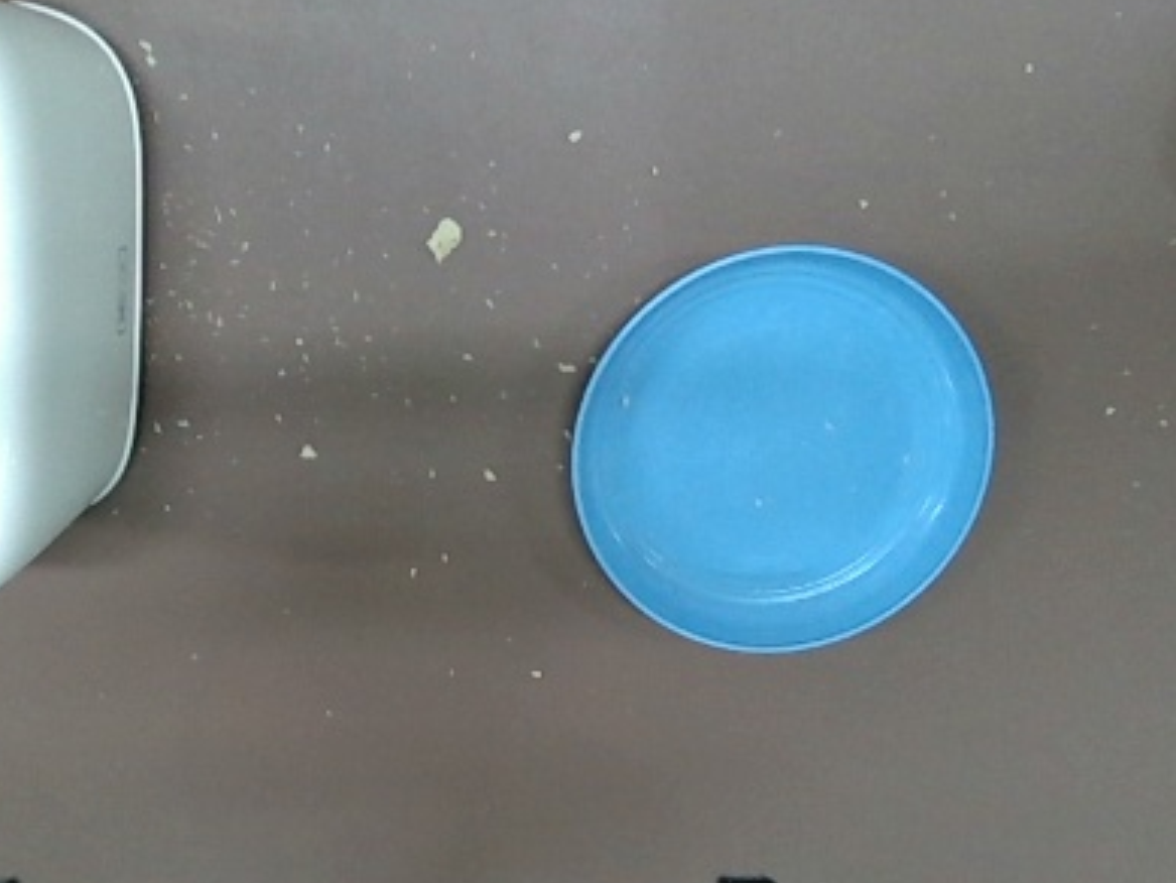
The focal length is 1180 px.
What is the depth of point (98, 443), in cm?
49.9
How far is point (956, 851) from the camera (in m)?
0.632
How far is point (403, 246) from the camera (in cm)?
54.5
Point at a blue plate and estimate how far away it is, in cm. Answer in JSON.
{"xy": [784, 439], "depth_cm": 56.6}
